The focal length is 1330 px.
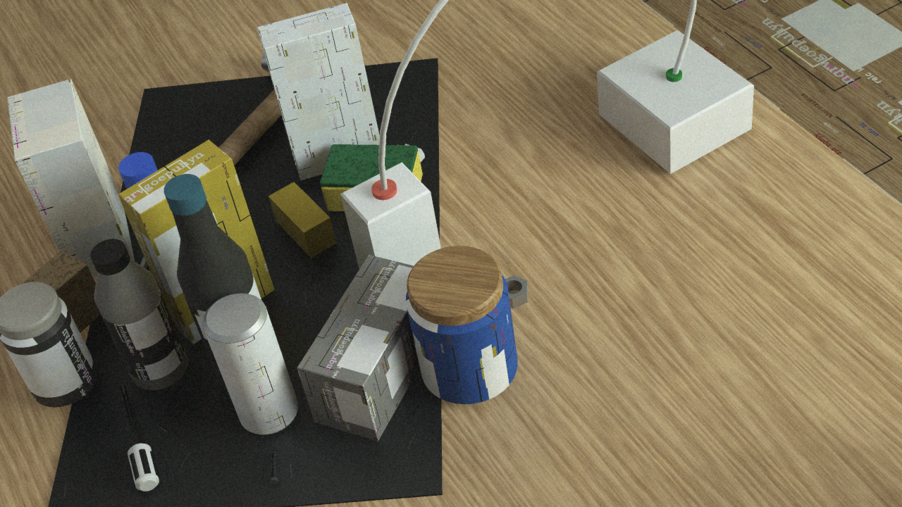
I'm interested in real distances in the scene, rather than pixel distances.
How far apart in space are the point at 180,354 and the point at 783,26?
163.5 centimetres

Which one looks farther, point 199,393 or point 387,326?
point 199,393

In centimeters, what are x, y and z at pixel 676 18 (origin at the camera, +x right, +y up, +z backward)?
(43.1, 45.0, -254.6)

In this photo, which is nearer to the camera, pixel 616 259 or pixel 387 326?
pixel 387 326

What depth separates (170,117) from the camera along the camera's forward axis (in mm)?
1478

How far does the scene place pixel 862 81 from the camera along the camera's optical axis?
7.735 ft

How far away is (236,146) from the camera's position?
139.5 cm

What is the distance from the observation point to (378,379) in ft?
3.633

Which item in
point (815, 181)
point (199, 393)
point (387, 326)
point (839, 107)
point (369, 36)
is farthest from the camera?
point (839, 107)

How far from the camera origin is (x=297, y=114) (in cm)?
131.9

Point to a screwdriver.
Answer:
[140,455]

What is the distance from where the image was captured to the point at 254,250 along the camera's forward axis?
123.0 centimetres

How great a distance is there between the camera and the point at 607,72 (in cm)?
134.5

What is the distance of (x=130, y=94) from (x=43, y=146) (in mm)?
327

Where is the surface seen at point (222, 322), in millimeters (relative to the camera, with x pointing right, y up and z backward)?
(-185, -56, -1073)

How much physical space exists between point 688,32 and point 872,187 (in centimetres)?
23.1

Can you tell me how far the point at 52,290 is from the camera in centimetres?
115.4

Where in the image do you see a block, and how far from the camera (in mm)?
[302, 220], 1287 mm

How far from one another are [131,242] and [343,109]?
25.5cm
